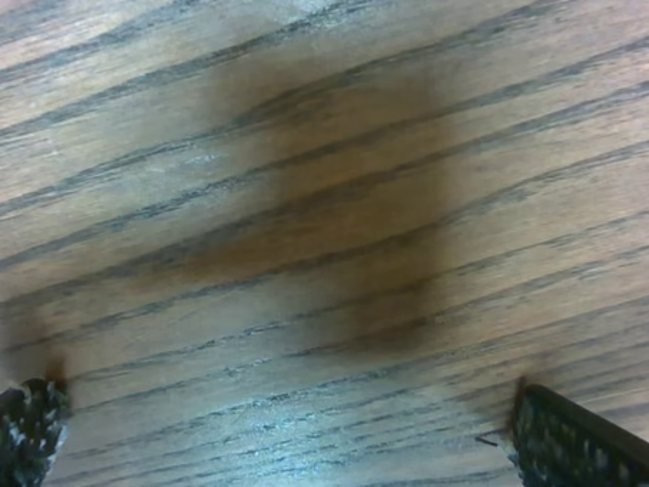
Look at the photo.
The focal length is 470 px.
From the camera's point of view, which is nearer: the surface at (331,449) or the surface at (82,9)? Format: JSON

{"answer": "surface at (82,9)"}

what depth is the surface at (516,95) at
In centimeters, please. Format: JSON

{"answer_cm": 8.3}

What's the camera's distance to the surface at (0,238), in centimeters? Format: JSON

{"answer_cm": 8.4}

Q: distance between the surface at (82,9) and the surface at (489,181), in centimeters? Format: JSON

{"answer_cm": 7.7}

In this picture, how far from the camera is the surface at (409,42), in centimeters? Format: JSON

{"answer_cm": 8.0}

So how far away from us is the surface at (582,111) in this picture, in centimeters? Format: JSON

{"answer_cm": 8.5}

